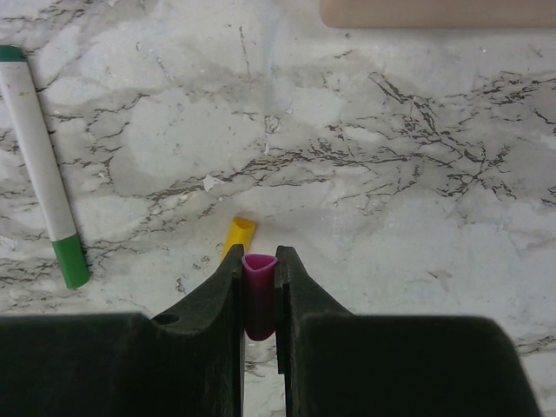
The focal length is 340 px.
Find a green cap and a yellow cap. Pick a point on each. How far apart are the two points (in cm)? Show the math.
Green cap: pixel (68, 249), depth ≈ 17.9 cm
Yellow cap: pixel (241, 228), depth ≈ 17.4 cm
Difference in the image plane ≈ 9.4 cm
Depth difference = 17.9 - 17.4 = 0.5 cm
Straight-line distance = √(difference in the image plane² + depth difference²) = √(9.4² + 0.5²) = 9.4 cm
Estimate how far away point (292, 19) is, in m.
0.148
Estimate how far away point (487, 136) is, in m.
0.165
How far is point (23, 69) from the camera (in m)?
0.153
